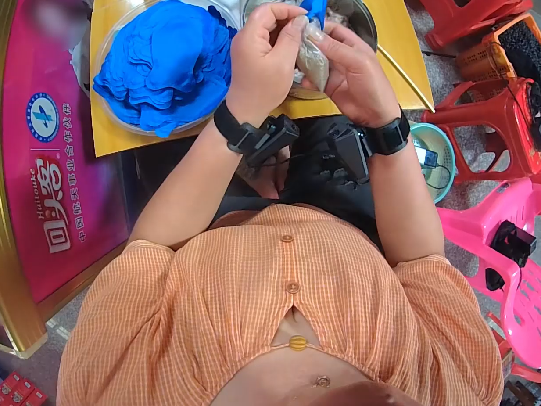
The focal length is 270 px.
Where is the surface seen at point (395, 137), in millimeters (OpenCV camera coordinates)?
(135, -69, 261)

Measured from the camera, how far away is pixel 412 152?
0.933 ft

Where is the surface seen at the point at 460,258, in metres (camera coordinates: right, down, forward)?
(0.854, 0.249, 0.969)

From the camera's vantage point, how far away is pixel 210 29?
0.333 meters

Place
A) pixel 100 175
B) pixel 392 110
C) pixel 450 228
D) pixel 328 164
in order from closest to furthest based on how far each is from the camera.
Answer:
1. pixel 392 110
2. pixel 328 164
3. pixel 100 175
4. pixel 450 228

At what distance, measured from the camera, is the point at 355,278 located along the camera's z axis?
24.8cm

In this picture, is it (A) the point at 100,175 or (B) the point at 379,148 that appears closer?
(B) the point at 379,148

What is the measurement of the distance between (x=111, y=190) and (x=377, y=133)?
0.574 meters

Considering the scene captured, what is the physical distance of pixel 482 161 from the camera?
36.03 inches

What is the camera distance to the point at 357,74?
0.767 feet

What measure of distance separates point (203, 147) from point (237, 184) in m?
0.268

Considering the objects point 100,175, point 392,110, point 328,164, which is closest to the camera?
point 392,110

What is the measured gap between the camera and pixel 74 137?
410mm

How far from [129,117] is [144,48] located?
103mm

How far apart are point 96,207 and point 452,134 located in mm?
1072

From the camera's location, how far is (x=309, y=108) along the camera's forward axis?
15.29 inches

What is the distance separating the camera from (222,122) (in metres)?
0.265

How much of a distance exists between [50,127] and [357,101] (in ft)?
1.566

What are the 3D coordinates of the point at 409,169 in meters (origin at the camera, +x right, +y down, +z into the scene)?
(0.165, -0.038, 0.286)

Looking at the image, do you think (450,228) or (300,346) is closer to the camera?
(300,346)

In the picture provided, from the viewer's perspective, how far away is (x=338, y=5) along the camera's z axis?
341 mm

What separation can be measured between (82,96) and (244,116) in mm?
420
